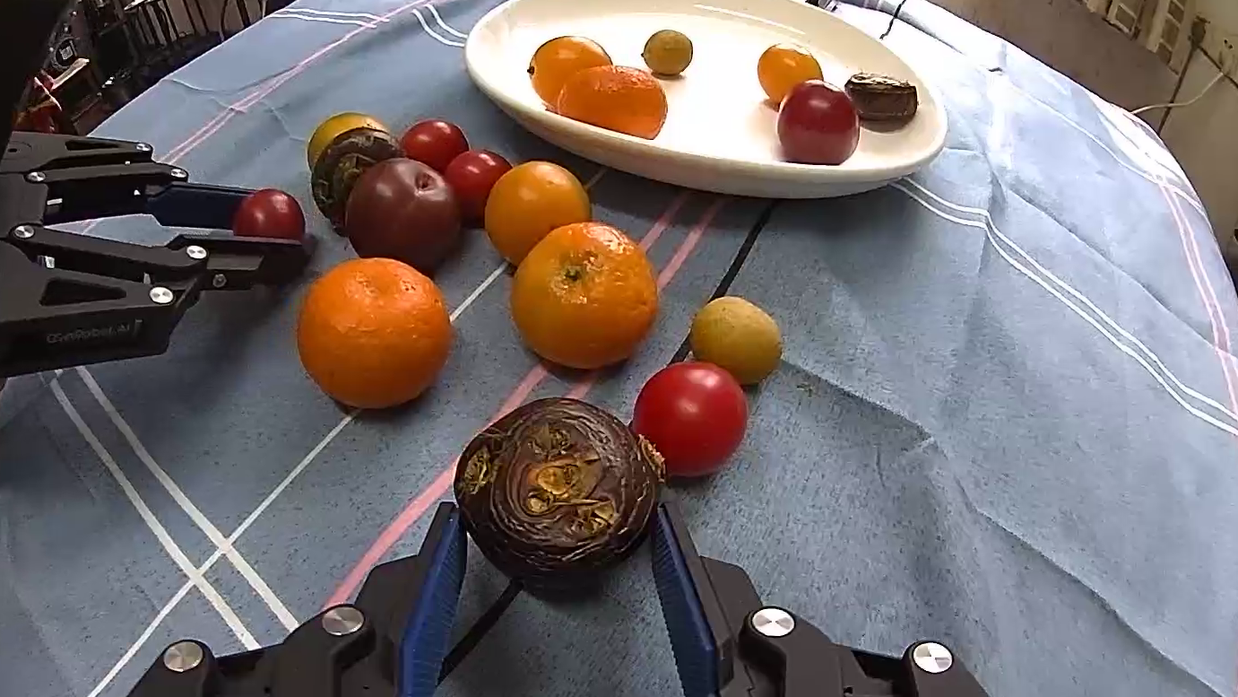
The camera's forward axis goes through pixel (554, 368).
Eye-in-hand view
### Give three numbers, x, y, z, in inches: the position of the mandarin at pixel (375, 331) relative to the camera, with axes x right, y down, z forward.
-1.9, -0.5, 5.5

